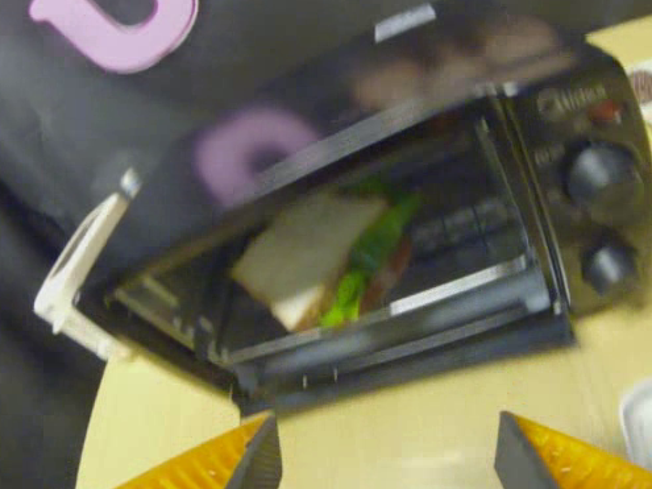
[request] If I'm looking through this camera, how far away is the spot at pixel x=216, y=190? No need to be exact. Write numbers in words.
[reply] Twenty-two centimetres.
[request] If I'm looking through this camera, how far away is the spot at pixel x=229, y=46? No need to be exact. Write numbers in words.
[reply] Fifty-eight centimetres.
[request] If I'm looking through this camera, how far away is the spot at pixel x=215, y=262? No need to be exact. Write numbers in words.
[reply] Thirty-three centimetres.
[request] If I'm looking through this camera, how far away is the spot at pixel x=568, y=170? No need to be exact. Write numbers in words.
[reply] Sixteen centimetres.
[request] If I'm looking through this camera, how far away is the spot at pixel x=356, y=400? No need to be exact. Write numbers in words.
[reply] Thirty centimetres.
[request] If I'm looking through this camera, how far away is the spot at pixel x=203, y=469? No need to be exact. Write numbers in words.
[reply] Ten centimetres.
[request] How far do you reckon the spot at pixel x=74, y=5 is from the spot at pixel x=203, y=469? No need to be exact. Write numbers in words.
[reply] Seventy-eight centimetres.
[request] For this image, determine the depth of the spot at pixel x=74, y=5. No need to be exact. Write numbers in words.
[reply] Fifty-two centimetres.
